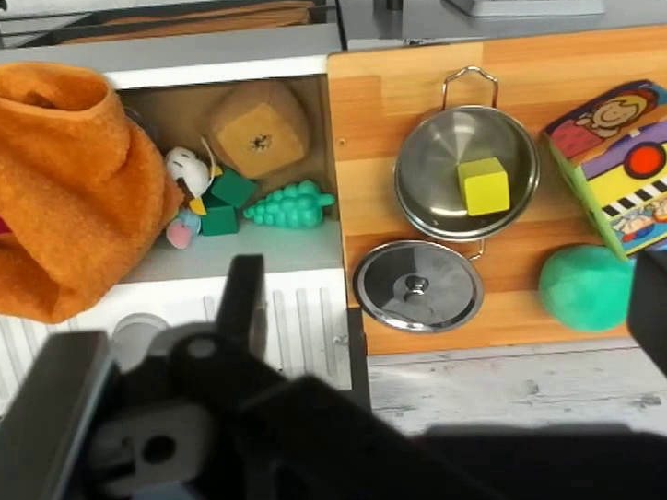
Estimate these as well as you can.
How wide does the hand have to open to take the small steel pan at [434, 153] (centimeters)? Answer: Maybe 10.2 cm.
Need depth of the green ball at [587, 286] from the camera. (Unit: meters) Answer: Depth: 0.467 m.
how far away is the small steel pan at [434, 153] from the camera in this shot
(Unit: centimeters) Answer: I'd say 48.3 cm.
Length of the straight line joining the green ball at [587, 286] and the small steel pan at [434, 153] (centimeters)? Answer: About 14.1 cm apart.
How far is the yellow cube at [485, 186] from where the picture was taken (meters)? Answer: Its depth is about 0.468 m.
